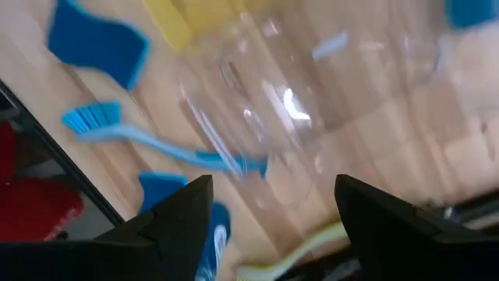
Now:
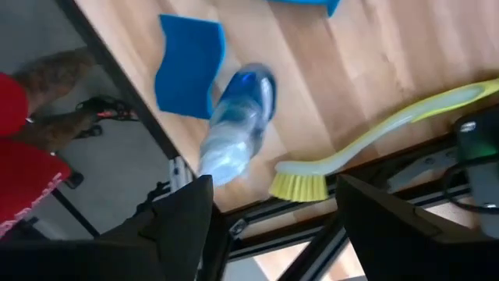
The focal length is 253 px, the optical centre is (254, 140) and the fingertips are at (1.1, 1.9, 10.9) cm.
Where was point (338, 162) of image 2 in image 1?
[283, 269]
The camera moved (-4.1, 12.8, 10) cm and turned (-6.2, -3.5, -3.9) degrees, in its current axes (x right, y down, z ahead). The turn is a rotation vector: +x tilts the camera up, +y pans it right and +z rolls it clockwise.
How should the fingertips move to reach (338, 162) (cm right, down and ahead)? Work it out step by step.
In image 1: (283, 269)
Lens distortion: small
Corrected for the turn = (283, 269) rotated by (6.2, 3.5, 3.9) degrees = (289, 239)
Disparity in y = 239 - 162 = 77 px
Pixels from centre = 239 - 140 = 99 px
Depth = (focal length * move down - pixels from centre * move ahead) / disparity = (253 * 12.8 - 99 * 10) / 77 = (3238.4 - 990) / 77 = 2248.4 / 77 = 29.2 cm
Right of the camera = (x - centre x) * depth / focal length = (338 - 254) * 29.2 / 253 = 9.7 cm
Down from the camera = (y - centre y) * depth / focal length = (162 - 140) * 29.2 / 253 = 2.5 cm
Offset = (right, down, depth) - fingertips = (9.7, 2.5, 29.2) - (1.1, 1.9, 10.9) = (8.6, 0.6, 18.3) cm
Between the fingers? no
